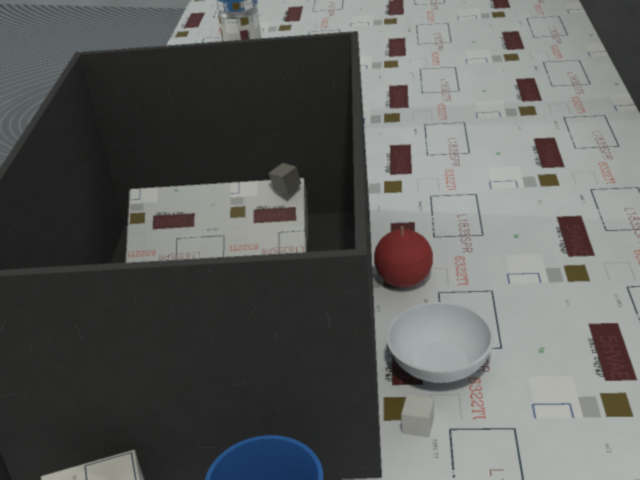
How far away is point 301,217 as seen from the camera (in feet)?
2.975

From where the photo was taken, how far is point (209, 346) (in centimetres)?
62.0

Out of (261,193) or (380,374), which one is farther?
(261,193)

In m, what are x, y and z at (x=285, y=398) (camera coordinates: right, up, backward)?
(-0.026, -0.118, -0.648)

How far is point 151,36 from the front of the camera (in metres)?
4.135

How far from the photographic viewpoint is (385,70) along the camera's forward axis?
135.1 cm

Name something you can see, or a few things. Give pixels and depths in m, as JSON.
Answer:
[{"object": "box", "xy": [216, 221], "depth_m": 0.913}, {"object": "bowl", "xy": [440, 341], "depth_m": 0.817}]

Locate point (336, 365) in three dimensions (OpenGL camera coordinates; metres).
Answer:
(0.012, -0.091, -0.628)

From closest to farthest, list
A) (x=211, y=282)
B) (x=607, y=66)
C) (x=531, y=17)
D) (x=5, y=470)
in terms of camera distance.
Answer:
(x=211, y=282) < (x=5, y=470) < (x=607, y=66) < (x=531, y=17)

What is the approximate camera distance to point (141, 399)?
0.652 metres

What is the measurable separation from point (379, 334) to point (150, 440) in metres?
0.258

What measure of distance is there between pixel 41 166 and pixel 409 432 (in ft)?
1.327

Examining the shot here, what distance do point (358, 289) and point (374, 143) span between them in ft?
1.950

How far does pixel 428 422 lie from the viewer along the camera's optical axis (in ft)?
2.350

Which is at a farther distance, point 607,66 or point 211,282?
point 607,66

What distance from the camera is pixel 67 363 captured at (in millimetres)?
633

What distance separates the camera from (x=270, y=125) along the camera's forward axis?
95.7cm

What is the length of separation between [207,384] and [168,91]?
40.6cm
